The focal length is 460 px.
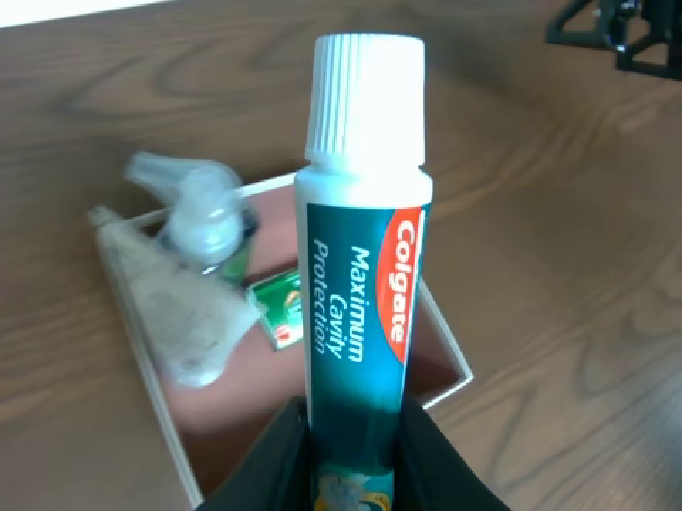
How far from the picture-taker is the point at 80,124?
1.359 ft

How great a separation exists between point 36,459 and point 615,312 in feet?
1.768

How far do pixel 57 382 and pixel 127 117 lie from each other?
0.794 ft

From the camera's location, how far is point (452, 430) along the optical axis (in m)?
0.394

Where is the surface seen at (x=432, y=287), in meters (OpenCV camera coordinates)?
(0.088, 0.031, 0.444)

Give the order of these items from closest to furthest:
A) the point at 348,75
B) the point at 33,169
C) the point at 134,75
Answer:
the point at 348,75, the point at 33,169, the point at 134,75

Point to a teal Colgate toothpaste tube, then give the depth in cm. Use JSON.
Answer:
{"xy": [361, 284], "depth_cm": 6.9}

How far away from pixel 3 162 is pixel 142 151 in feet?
0.359

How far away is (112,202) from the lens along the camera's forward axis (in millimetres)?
394

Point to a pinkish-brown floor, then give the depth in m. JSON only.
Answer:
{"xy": [239, 419], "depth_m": 0.355}

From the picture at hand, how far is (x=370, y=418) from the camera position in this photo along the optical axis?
77 millimetres

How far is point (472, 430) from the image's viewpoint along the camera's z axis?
15.72 inches

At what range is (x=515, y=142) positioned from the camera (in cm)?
55.0

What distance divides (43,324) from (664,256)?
640 mm

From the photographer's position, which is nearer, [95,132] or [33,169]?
[33,169]

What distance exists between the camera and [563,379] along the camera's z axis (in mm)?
442

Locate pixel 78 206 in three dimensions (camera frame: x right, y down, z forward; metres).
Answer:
(-0.220, -0.041, 0.386)

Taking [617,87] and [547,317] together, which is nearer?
[547,317]

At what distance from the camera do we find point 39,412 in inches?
12.72
